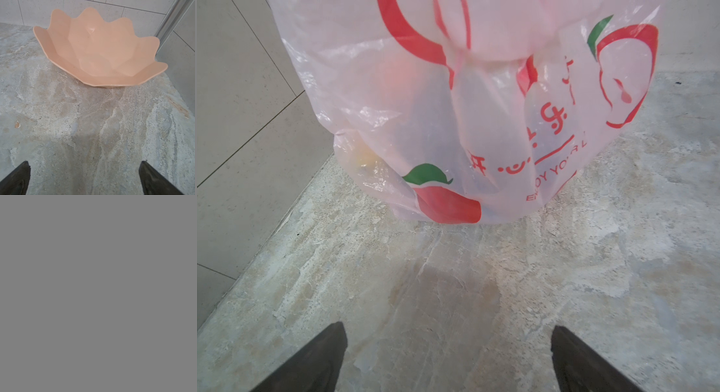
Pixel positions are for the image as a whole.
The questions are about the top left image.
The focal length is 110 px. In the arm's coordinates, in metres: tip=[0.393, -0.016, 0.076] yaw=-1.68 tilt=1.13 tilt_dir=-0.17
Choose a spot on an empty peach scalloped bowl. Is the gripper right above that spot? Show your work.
Empty peach scalloped bowl: pixel (101, 50)
Going straight down, the gripper lands at: (75, 177)
Offset right in the picture ≈ 0.058 m
Offset up in the picture ≈ 0.267 m
Picture right, in the arm's axes = (cos(yaw), sin(yaw)) = (cos(-1.68), sin(-1.68)) = (-0.109, -0.994)
Picture up, in the arm's axes = (-sin(yaw), cos(yaw)) = (0.994, -0.109)
Move = offset right × picture right + offset up × picture up = 0.058 × (-0.109, -0.994) + 0.267 × (0.994, -0.109) = (0.259, -0.087) m
Goal = tip + move = (0.393, -0.016) + (0.259, -0.087) = (0.652, -0.103) m
Length of the move = √(0.259² + (-0.087)²) = 0.273 m
Lined up (within 0.02 m)? 0.273 ≥ 0.02, so no
